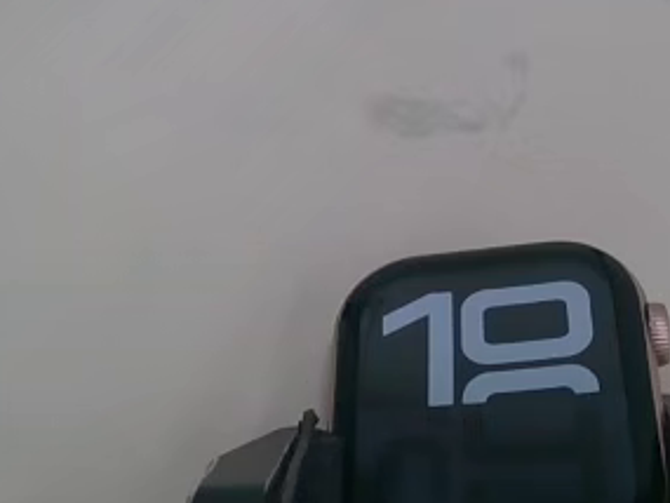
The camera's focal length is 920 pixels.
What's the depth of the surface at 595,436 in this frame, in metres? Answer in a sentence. The surface at 595,436 appears at a camera distance of 0.086 metres.
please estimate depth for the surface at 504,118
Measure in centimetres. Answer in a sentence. From the lens, the surface at 504,118 is about 13.1 centimetres away.
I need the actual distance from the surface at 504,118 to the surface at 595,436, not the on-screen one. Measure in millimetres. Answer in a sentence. The straight-line distance between the surface at 504,118 and the surface at 595,436 is 57 millimetres.
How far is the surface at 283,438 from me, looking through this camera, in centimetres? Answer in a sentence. The z-distance from the camera to the surface at 283,438 is 8.8 centimetres.
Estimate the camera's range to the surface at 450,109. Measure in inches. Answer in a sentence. The surface at 450,109 sits 5.2 inches from the camera.
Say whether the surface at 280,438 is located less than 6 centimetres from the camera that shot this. No
